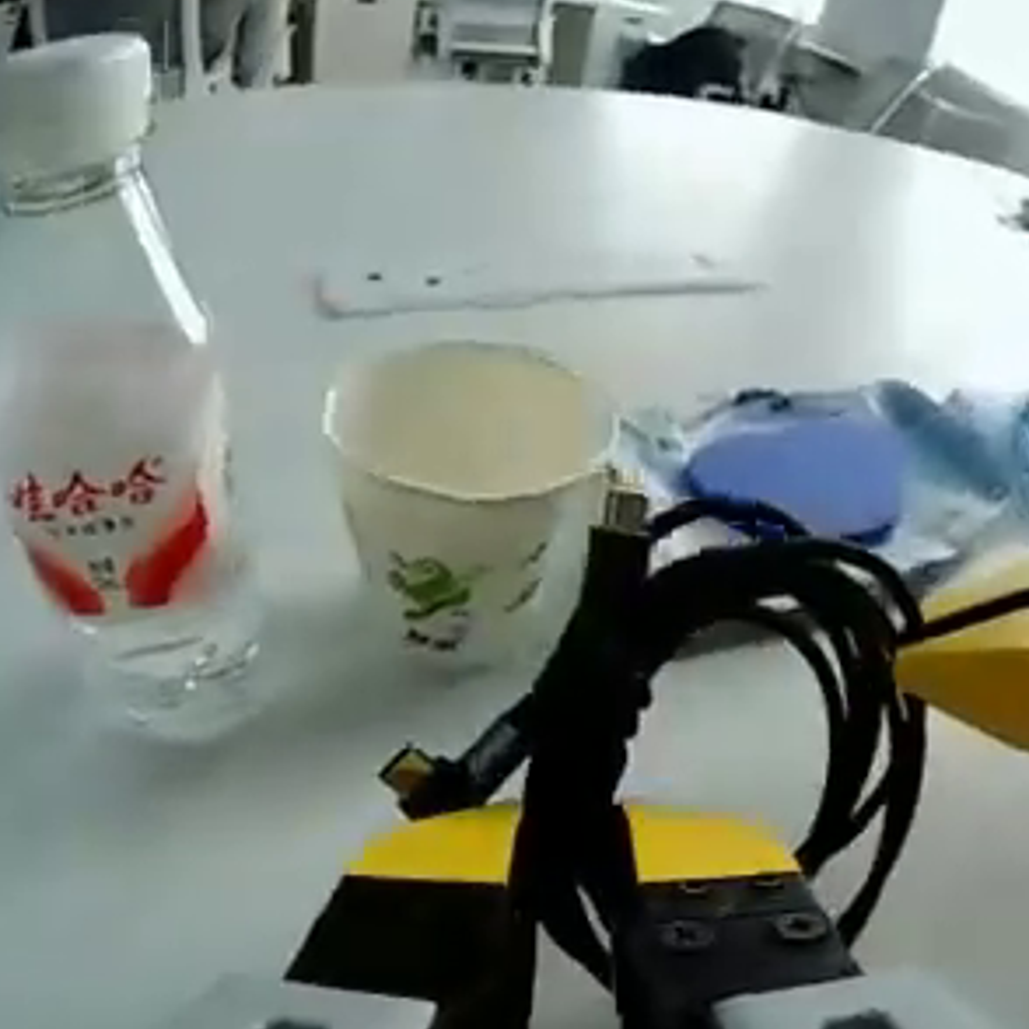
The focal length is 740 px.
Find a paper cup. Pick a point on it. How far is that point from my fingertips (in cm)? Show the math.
Where the fingertips would meet: at (533, 777), depth ≈ 12.4 cm
Paper cup: at (470, 442), depth ≈ 21.0 cm
Forward = object depth − fingertip depth = 21.0 − 12.4 = 8.6 cm
Right of the fingertips ≈ -1.9 cm
Down from the fingertips ≈ -6.4 cm
Straight-line distance = √(forward² + right² + down²) = √(8.6² + (-1.9)² + (-6.4)²) = 10.9 cm
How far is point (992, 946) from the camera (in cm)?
16.8
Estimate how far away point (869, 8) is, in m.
2.30
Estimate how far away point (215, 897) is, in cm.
15.7
